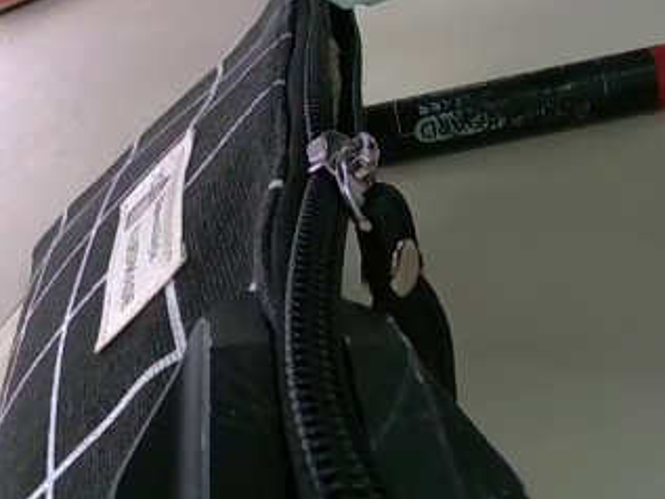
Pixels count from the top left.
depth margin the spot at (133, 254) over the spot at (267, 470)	10 cm
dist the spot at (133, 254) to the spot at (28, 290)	11 cm
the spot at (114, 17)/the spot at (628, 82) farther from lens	the spot at (114, 17)
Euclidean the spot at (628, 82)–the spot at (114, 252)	16 cm
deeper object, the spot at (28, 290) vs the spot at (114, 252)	the spot at (28, 290)
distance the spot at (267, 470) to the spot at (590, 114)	21 cm
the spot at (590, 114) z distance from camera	25 cm
